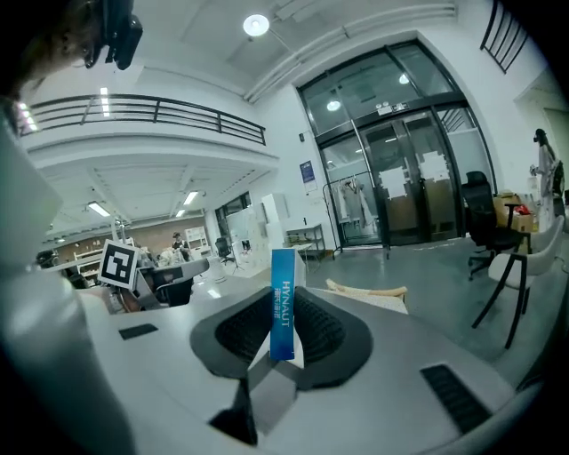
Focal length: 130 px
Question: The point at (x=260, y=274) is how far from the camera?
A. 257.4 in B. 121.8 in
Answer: B

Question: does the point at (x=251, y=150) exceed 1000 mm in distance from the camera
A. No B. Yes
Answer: B

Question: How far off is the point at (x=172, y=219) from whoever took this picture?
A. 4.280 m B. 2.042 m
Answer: A

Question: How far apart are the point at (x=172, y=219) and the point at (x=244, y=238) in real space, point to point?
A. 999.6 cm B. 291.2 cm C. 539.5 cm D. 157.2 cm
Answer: B

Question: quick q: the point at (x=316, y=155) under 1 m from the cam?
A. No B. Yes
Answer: A

